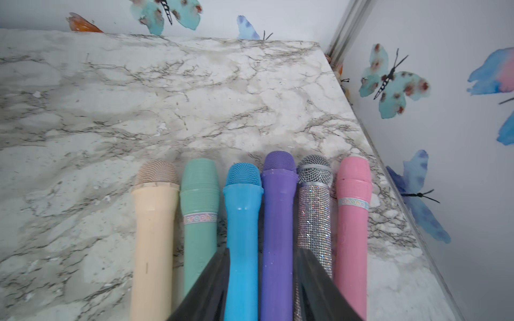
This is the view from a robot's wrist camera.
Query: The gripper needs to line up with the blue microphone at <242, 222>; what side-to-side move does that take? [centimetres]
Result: left: 1.8 centimetres
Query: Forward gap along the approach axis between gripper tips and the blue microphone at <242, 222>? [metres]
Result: approx. 0.084 metres
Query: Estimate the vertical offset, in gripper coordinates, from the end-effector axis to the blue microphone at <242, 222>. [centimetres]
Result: down: 5.7 centimetres
